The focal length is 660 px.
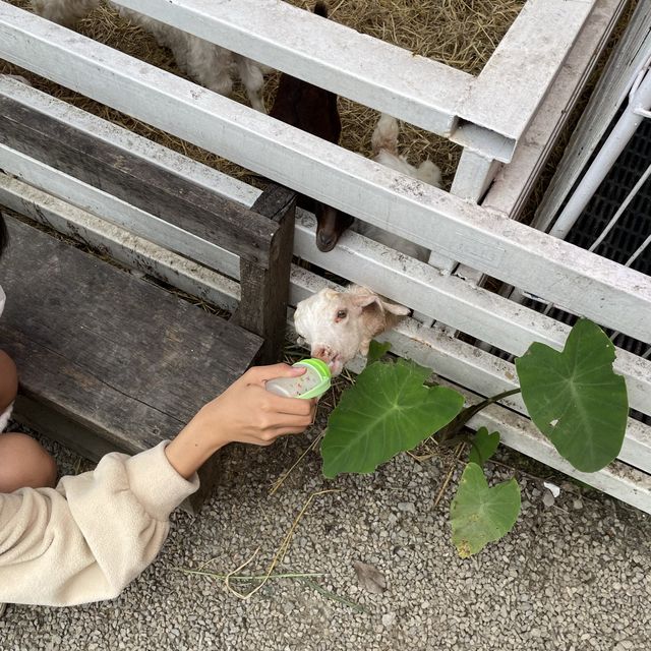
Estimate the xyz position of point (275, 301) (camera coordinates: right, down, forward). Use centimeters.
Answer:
(-16, -7, 208)

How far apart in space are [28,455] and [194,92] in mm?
1173

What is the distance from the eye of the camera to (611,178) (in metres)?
2.48

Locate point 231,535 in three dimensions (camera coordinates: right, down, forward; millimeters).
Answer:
(-333, 744, 2352)

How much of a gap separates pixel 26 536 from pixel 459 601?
1.43 metres

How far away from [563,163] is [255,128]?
1347mm

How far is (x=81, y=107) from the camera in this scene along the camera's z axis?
9.89 feet

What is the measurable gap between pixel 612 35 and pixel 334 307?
2.18 m

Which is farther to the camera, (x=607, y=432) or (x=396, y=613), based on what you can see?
(x=396, y=613)

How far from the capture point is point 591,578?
7.64 feet

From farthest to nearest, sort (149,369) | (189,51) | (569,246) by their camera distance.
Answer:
(189,51) > (149,369) > (569,246)

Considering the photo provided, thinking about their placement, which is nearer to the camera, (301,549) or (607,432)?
(607,432)

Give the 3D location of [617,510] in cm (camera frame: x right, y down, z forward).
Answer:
(108, 68, 244)

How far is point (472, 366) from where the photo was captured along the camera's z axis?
222 cm

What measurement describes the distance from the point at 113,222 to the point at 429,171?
1244 mm

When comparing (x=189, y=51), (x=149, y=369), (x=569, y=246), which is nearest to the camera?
(x=569, y=246)

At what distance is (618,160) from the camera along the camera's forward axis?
2.52 m

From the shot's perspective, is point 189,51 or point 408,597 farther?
point 189,51

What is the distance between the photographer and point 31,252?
7.37 ft

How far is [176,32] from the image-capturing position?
292 cm

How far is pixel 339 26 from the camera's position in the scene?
4.86 ft

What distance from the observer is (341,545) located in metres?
2.35

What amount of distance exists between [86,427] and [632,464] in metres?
1.79
